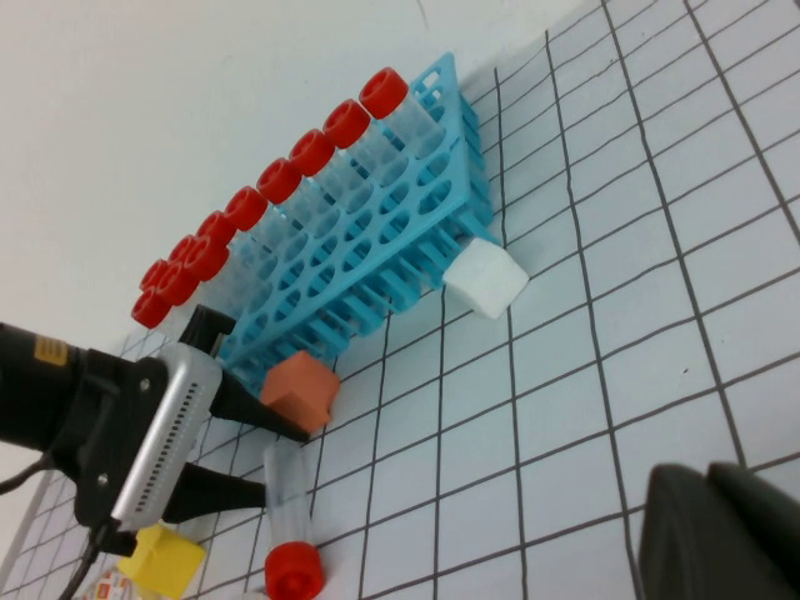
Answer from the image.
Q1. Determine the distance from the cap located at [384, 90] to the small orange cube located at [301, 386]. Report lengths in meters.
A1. 0.190

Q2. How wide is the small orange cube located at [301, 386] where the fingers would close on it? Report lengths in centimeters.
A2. 4.7

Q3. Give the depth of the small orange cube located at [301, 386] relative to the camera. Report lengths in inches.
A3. 18.4

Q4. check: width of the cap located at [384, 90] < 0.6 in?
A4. No

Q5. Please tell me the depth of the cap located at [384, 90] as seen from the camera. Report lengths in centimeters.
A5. 46.7

